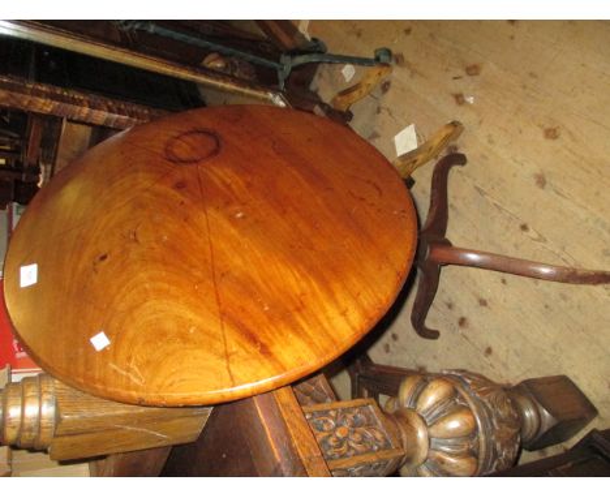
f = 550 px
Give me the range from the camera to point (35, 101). 1.053 m.
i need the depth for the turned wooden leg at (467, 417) 0.904 m.
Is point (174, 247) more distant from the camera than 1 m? Nope.
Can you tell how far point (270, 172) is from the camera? 0.909 m.
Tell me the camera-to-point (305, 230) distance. 0.817 m.
